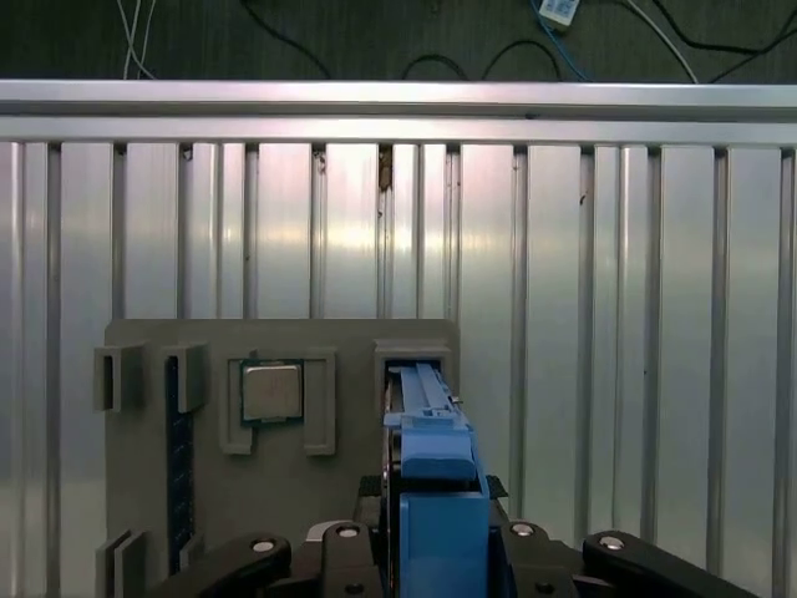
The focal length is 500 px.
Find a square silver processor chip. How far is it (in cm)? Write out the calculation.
Location: (272, 386)
Edge pixels: (242, 393), (300, 393)
Apparent size = 300 - 242 = 58 px
Real size ≈ 3.2 cm
Distance from the camera = focal length · real size / apparent size = 500 · 3.2 / 58 = 27.6 cm
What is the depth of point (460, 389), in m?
0.29
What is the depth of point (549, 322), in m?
0.29
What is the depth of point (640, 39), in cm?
114.6
